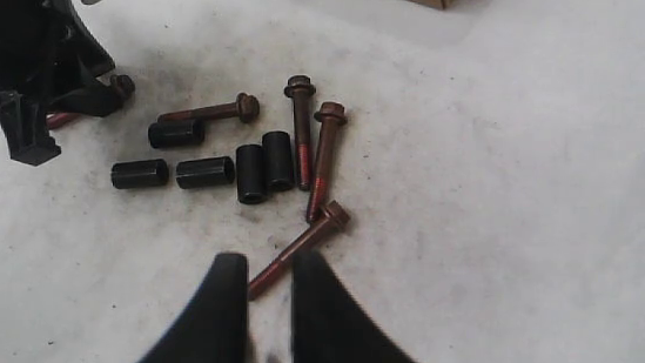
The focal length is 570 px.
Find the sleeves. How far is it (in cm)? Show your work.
Pixel: (141, 175)
Opposite edges: (110, 177), (169, 172)
Apparent size = sqrt((169 - 110)^2 + (177 - 172)^2) = 59 px
Physical size: about 3.8 cm
Depth = focal length * physical size / apparent size = 570 * 3.8 / 59 = 36.7 cm
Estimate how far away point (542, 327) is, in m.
0.272
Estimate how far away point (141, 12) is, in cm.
45.7
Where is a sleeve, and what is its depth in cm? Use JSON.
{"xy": [176, 132], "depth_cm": 37.6}
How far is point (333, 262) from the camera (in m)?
0.319
